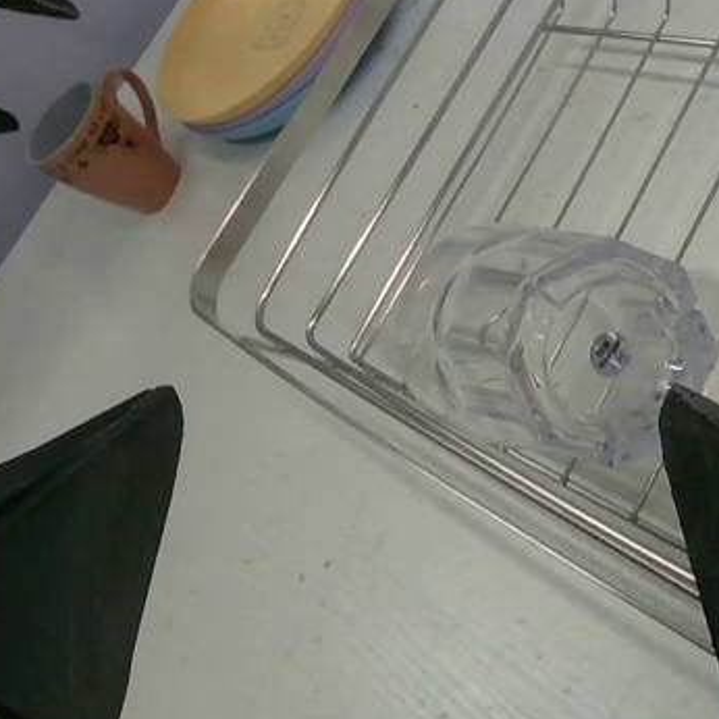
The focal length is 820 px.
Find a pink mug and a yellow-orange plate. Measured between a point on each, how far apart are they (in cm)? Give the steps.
Pink mug: pixel (88, 140), depth ≈ 52.9 cm
Yellow-orange plate: pixel (269, 5), depth ≈ 59.0 cm
Offset across the image ≈ 15.2 cm
Depth offset = 59.0 - 52.9 = 6.1 cm
Straight-line distance = √(offset across the image² + depth offset²) = √(15.2² + 6.1²) = 16.4 cm
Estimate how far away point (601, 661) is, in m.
0.288
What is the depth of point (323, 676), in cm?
34.8
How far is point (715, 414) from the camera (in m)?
0.126
